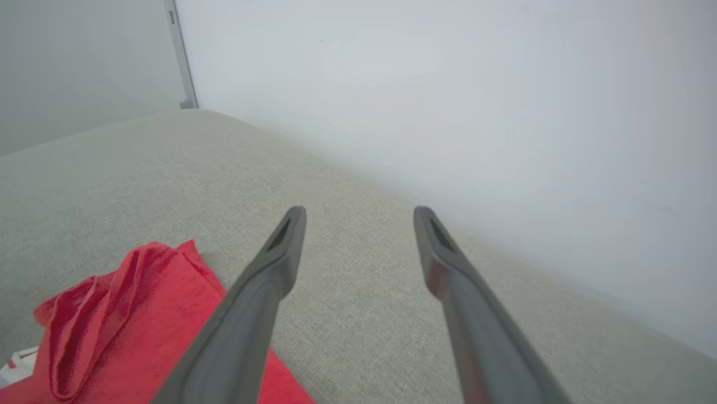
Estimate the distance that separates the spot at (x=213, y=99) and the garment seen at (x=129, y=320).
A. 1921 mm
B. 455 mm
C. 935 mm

C.

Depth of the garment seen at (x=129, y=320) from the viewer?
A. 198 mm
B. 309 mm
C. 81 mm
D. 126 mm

A.

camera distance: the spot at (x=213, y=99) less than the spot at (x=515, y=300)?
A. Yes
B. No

B.

